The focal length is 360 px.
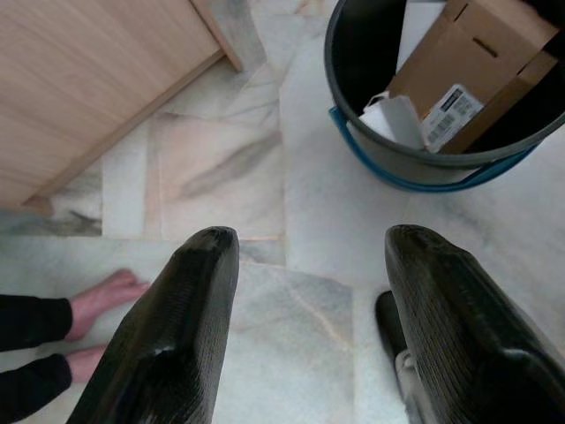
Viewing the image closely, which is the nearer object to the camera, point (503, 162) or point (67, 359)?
point (503, 162)

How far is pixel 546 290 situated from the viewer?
56.5cm

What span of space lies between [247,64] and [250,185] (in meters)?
0.29

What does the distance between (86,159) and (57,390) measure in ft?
1.56

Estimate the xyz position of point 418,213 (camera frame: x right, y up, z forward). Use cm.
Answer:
(24.5, -0.3, 63.8)

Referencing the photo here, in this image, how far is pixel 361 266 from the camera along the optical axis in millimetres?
641

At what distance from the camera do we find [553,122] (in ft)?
1.13

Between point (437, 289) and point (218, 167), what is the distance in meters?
0.73

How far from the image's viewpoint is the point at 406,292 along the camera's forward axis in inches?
3.42

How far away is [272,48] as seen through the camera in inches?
31.02

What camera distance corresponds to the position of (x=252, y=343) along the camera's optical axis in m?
0.66

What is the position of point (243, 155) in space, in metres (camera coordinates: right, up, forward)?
(-0.086, 0.119, 0.758)

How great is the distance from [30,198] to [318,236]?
0.67 metres

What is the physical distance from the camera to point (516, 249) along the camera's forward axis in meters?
0.59

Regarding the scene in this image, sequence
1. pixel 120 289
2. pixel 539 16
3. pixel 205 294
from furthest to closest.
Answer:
pixel 120 289, pixel 539 16, pixel 205 294

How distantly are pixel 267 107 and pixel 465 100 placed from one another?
15.93 inches

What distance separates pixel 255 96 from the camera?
0.78 m

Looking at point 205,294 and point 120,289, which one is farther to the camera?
point 120,289

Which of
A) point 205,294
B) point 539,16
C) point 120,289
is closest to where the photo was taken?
point 205,294

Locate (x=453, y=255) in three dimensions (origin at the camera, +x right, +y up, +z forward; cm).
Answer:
(3.6, -0.9, 7.4)

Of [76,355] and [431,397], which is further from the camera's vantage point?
[76,355]

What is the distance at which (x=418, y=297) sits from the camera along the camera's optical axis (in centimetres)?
7.9

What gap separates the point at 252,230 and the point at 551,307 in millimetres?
527
